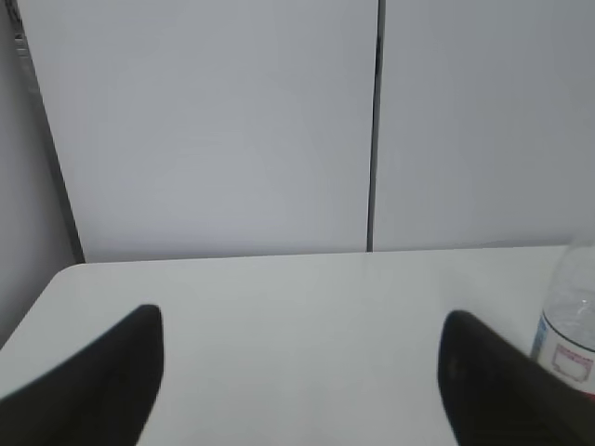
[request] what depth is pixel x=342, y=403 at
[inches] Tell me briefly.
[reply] Around 15.7 inches.
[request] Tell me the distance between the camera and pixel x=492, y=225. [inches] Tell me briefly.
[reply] Depth: 24.3 inches.
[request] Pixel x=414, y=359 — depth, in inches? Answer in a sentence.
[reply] I'd estimate 17.5 inches.
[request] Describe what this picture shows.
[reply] Two dark, blurry gripper fingers reach over a white table with pale panels behind it, and a clear plastic bottle with a red and white label is partly visible at the right edge.
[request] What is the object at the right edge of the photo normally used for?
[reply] Holding a drink
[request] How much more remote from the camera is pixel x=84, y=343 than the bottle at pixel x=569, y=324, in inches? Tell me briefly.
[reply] 7.0 inches farther.
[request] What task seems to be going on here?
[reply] The gripper is held open over a mostly bare table, but it isn't clear what task, if any, is under way.
